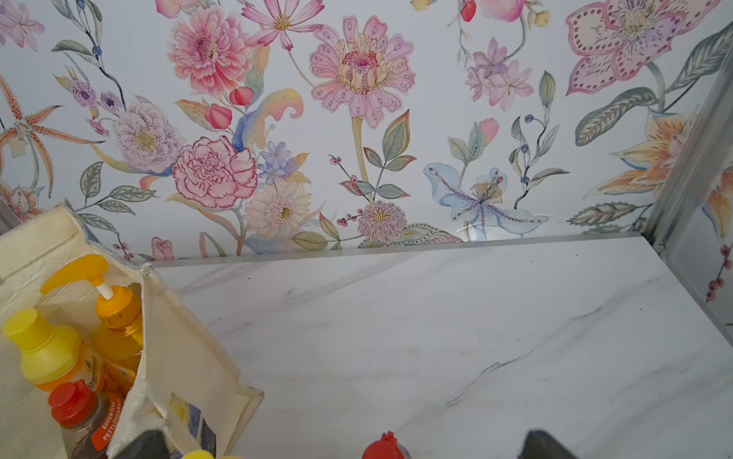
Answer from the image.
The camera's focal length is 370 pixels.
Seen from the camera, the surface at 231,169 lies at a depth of 0.622 metres.
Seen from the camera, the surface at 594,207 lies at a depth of 0.671 metres.
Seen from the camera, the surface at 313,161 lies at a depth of 0.619 metres.
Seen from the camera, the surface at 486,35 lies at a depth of 0.514 metres.
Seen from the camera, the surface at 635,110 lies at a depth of 0.571 metres.
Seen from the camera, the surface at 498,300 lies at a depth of 0.574 metres.
